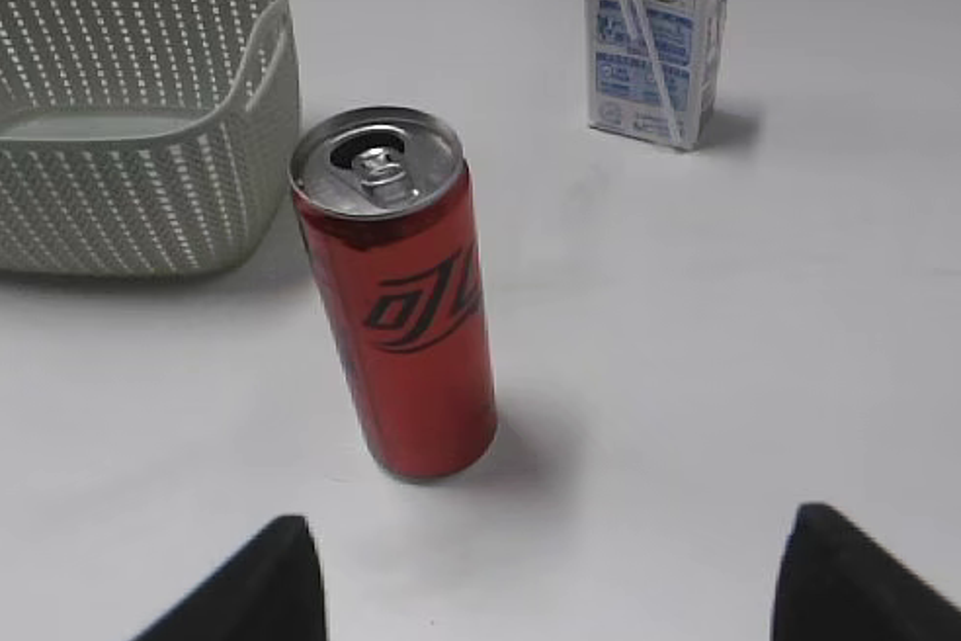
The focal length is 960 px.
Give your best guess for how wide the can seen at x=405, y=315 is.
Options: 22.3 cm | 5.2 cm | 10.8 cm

5.2 cm

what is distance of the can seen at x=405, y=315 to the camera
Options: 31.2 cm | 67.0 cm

31.2 cm

